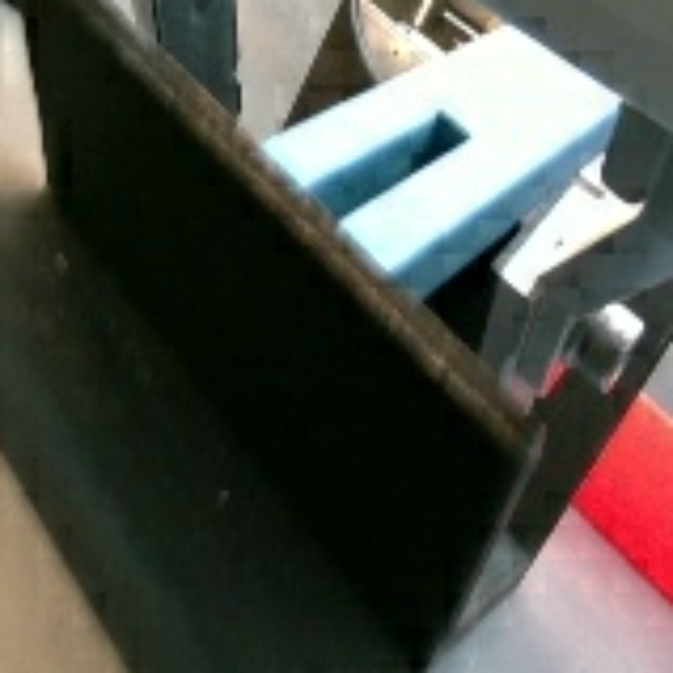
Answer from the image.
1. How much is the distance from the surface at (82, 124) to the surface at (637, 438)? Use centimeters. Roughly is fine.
I get 27cm.
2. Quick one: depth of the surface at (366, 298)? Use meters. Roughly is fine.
0.09m.
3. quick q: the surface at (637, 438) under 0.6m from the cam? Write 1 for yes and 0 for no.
1
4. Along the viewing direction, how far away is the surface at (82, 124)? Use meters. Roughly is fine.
The camera is 0.13m from the surface at (82, 124).
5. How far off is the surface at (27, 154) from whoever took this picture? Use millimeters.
Roughly 165mm from the viewpoint.
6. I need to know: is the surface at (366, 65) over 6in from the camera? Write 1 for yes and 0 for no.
1
